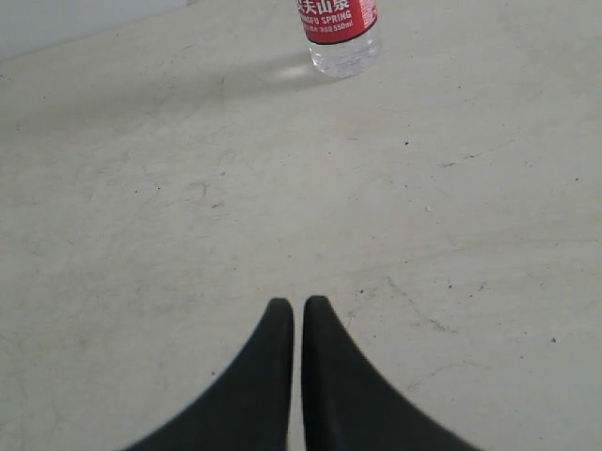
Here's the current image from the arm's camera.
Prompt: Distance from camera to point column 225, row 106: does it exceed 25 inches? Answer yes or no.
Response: no

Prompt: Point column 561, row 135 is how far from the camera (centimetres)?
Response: 30.7 centimetres

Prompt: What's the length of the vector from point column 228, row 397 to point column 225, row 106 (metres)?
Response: 0.409 metres

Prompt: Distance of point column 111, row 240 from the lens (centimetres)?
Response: 37.3 centimetres

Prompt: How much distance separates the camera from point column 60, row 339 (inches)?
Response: 12.6 inches

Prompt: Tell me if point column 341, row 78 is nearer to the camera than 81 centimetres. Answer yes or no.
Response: yes

